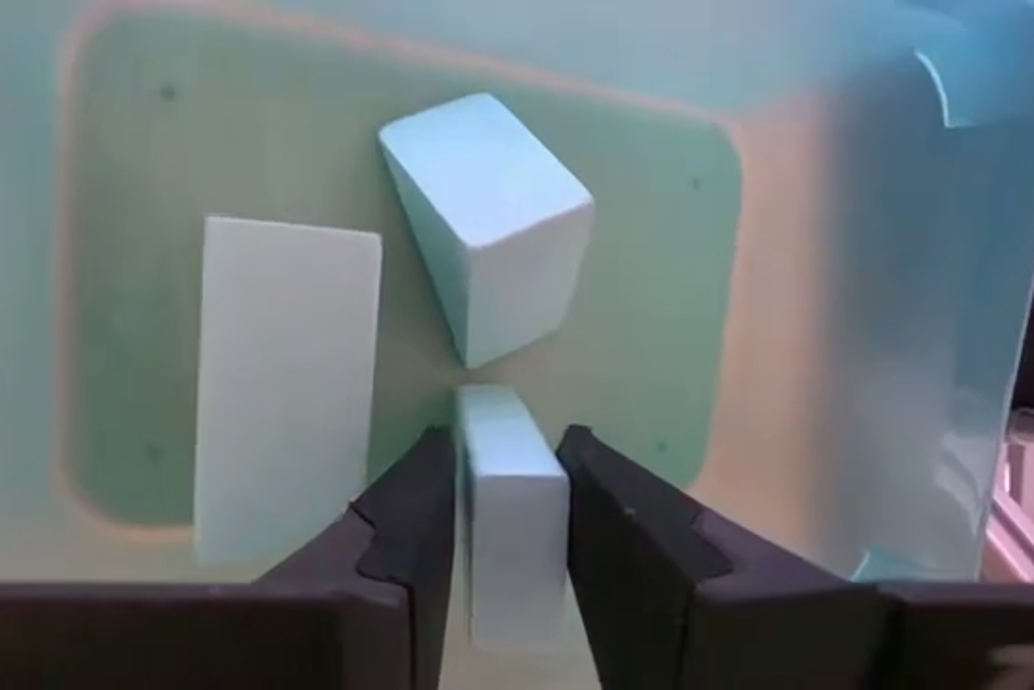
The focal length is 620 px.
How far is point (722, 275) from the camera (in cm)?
18.3
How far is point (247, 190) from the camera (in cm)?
12.9
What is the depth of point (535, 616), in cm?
9.1
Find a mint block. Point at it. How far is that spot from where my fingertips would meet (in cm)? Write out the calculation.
Where the fingertips would meet: pixel (497, 459), depth ≈ 11.0 cm
Mint block: pixel (512, 503), depth ≈ 8.9 cm
Ahead = object depth - fingertip depth = 8.9 - 11.0 = -2.1 cm
Right of the fingertips ≈ 0.0 cm
Down from the fingertips ≈ 0.3 cm
Distance = √(ahead² + right² + down²) = √((-2.1)² + 0.0² + 0.3²) = 2.1 cm
